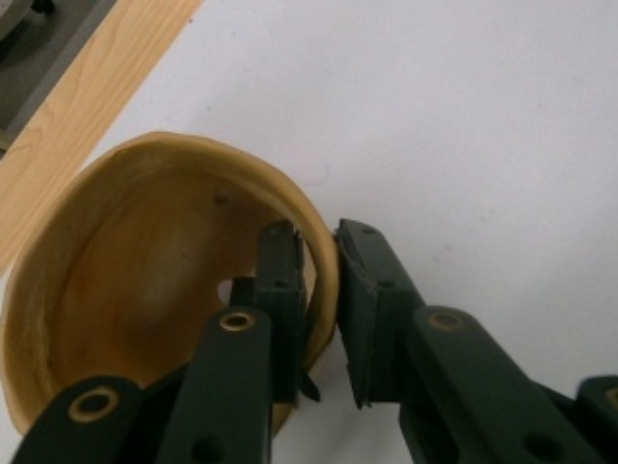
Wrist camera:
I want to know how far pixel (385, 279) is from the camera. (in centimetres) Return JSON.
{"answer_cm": 8.2}
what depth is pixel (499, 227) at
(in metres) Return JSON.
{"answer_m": 0.148}
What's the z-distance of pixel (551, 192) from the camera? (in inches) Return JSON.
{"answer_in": 5.8}
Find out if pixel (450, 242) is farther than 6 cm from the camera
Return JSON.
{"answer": true}
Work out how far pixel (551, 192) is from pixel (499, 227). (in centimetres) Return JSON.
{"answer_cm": 2.0}
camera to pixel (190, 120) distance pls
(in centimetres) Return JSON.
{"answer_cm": 20.2}
